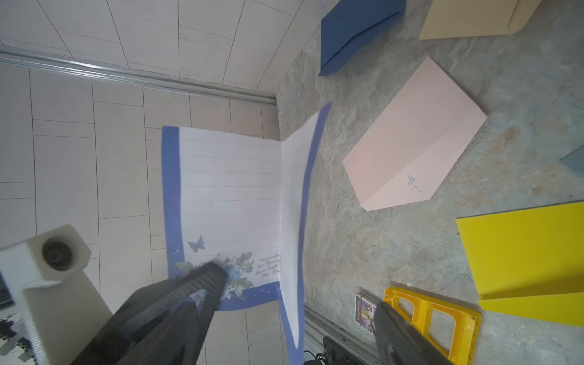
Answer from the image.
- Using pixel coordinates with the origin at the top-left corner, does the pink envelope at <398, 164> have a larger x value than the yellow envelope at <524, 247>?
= no
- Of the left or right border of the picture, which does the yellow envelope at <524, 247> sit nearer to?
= right
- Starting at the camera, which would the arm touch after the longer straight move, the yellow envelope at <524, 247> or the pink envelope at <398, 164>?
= the pink envelope
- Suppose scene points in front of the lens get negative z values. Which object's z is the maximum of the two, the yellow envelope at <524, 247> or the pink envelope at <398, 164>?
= the yellow envelope
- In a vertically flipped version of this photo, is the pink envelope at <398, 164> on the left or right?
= right
